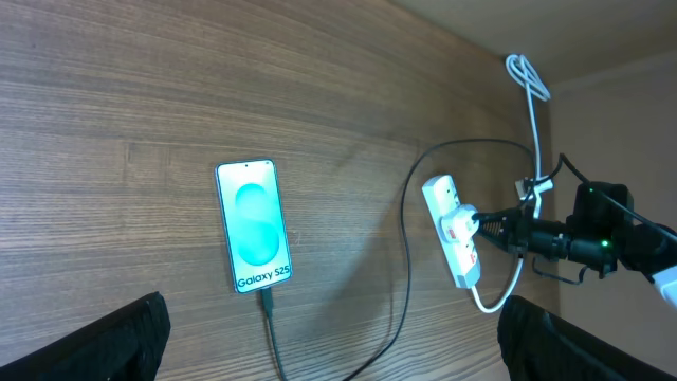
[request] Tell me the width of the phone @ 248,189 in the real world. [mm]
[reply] About 67 millimeters.
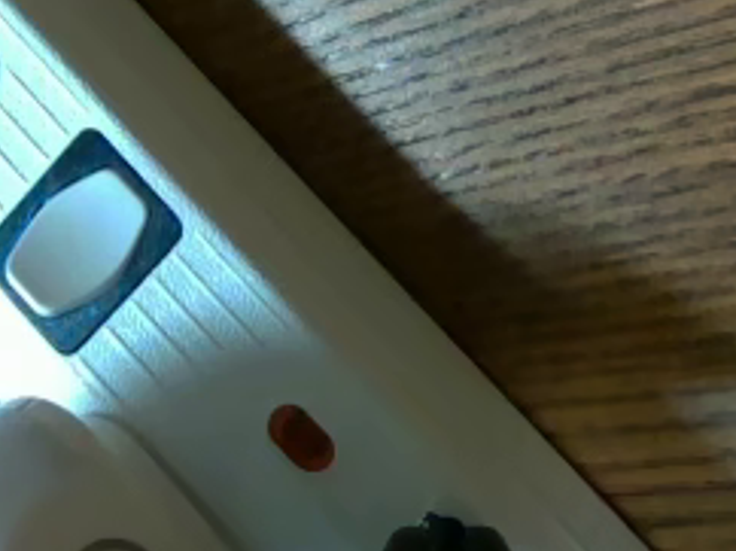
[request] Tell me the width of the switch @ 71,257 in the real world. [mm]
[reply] About 11 millimeters.
